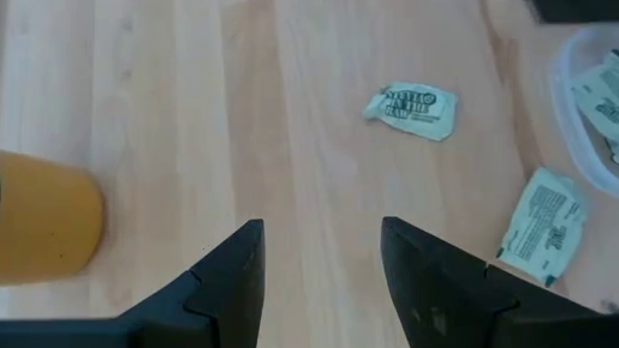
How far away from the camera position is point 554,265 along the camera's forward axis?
218mm

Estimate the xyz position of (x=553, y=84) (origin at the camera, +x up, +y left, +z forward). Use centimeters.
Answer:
(5.3, -14.2, 23.5)

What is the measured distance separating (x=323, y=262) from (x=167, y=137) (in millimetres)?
165

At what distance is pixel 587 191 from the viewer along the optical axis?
0.725ft

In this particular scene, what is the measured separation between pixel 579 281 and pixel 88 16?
1.493ft

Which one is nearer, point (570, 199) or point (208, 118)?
point (570, 199)

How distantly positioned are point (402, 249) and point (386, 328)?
16.8 centimetres

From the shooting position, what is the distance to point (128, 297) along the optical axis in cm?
30.2

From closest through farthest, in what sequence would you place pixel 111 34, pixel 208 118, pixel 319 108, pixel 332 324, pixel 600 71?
pixel 600 71 < pixel 332 324 < pixel 319 108 < pixel 208 118 < pixel 111 34

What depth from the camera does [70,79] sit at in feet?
1.201

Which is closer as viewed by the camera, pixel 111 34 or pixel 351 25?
pixel 351 25

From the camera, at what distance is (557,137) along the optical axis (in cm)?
22.9

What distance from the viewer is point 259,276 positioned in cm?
9.2

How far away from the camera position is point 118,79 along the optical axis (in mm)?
346

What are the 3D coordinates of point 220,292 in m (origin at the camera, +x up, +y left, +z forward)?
(-0.020, 0.015, 0.065)

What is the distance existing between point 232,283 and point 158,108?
291 mm

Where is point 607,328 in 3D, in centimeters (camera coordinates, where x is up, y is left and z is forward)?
(-1.6, -3.1, 4.3)

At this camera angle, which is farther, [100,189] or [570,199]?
[100,189]

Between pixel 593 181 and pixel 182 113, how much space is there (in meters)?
0.282

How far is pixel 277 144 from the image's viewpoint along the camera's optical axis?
0.284 m

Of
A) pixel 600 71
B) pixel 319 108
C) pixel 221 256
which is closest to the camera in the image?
pixel 221 256

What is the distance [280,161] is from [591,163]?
0.185 metres

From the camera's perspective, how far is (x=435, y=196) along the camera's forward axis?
0.801ft
